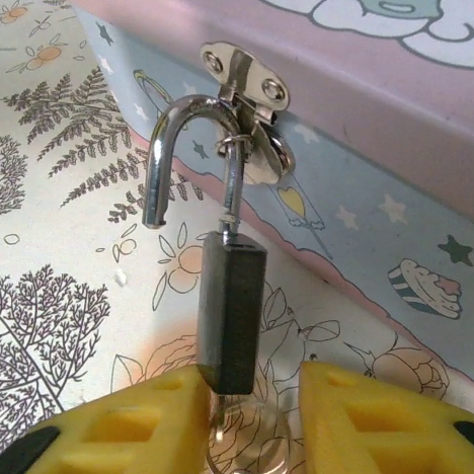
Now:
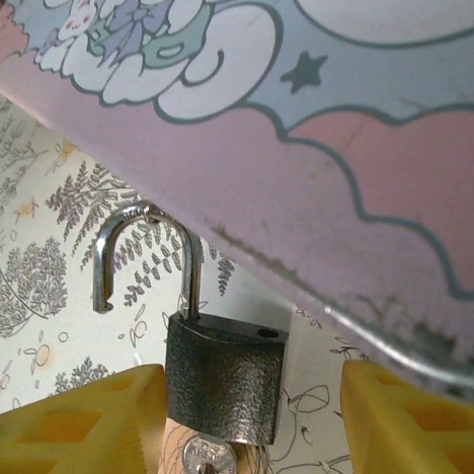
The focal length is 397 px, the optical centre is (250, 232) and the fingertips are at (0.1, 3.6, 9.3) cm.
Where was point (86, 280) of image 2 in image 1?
[56, 187]
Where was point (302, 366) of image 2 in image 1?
[314, 302]
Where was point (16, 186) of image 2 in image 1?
out of view
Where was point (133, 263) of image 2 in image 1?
[125, 183]
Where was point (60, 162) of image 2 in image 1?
[31, 66]
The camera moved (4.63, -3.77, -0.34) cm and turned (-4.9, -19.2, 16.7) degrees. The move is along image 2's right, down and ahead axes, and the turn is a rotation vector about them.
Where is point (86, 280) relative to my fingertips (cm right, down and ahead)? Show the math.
Match in image 1: (56, 187)
Lens distortion: small
With the camera's turn undone = (56, 187) rotated by (4.9, 19.2, -16.7) degrees = (191, 193)
Parallax in x = 191 - 86 = 105 px
Pixels from centre = 191 - 250 = -59 px
Depth = (focal length * move right - pixels from centre * move ahead) / parallax = (397 * 4.63 - (-59) * (-0.34)) / 105 = (1838.11 - 20.06) / 105 = 1818.05 / 105 = 17.3 cm
Right of the camera = (x - centre x) * depth / focal length = (86 - 250) * 17.3 / 397 = -7.1 cm
Down from the camera = (y - centre y) * depth / focal length = (280 - 232) * 17.3 / 397 = 2.1 cm
From the fingertips = (right, down, depth) - fingertips = (-7.1, 2.1, 17.3) - (0.1, 3.6, 9.3) = (-7.2, -1.5, 8.0) cm
Would closing now pinch that exact spot? no
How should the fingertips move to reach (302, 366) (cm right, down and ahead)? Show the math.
Match in image 1: (314, 302)
Lens distortion: small
With the camera's turn undone = (314, 302) rotated by (4.9, 19.2, -16.7) degrees = (476, 230)
Parallax in x = 476 - 302 = 174 px
Pixels from centre = 476 - 250 = 226 px
Depth = (focal length * move right - pixels from centre * move ahead) / parallax = (397 * 4.63 - 226 * (-0.34)) / 174 = (1838.11 - (-76.84)) / 174 = 1914.95 / 174 = 11.0 cm
Right of the camera = (x - centre x) * depth / focal length = (302 - 250) * 11.0 / 397 = 1.4 cm
Down from the camera = (y - centre y) * depth / focal length = (366 - 232) * 11.0 / 397 = 3.7 cm
From the fingertips = (right, down, depth) - fingertips = (1.4, 3.7, 11.0) - (0.1, 3.6, 9.3) = (1.3, 0.1, 1.7) cm
Would closing now pinch that exact spot? maybe
